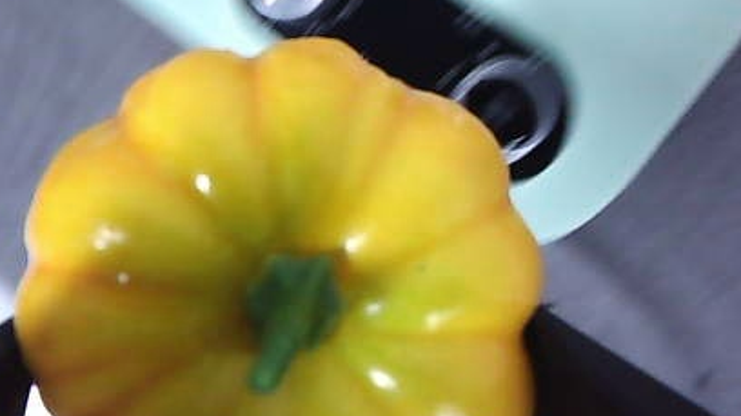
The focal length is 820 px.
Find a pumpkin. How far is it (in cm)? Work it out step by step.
Location: (278, 300)
Edges: (16, 326), (538, 293)
Size in the image = sqrt((538 - 16)**2 + (326 - 293)**2) = 523 px
True size ~ 6.8 cm
Depth = focal length * true size / size in the image = 820 * 6.8 / 523 = 10.7 cm
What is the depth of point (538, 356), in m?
0.111
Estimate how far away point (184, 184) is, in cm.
10.3
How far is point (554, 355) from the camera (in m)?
0.106
